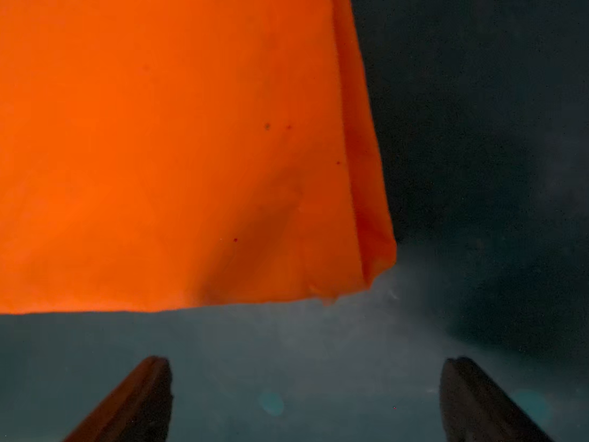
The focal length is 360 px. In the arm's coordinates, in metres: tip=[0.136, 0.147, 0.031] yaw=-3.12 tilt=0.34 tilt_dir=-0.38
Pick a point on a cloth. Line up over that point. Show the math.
Cloth: at (72, 107)
Where the gripper would land: (317, 316)
Offset right in the image ≈ -0.074 m
Offset up in the image ≈ 0.063 m
Image right, in the arm's axes = (cos(yaw), sin(yaw)) = (cos(-3.12), sin(-3.12)) = (-1.000, -0.022)
Image up, in the arm's axes = (-sin(yaw), cos(yaw)) = (0.022, -1.000)
Move = offset right × image right + offset up × image up = -0.074 × (-1.000, -0.022) + 0.063 × (0.022, -1.000) = (0.075, -0.061) m
New position = tip + move = (0.136, 0.147) + (0.075, -0.061) = (0.211, 0.086) m
Length of the move = √(0.075² + (-0.061)²) = 0.097 m
Already lined up (within 0.02 m)? 0.097 ≥ 0.02, so no
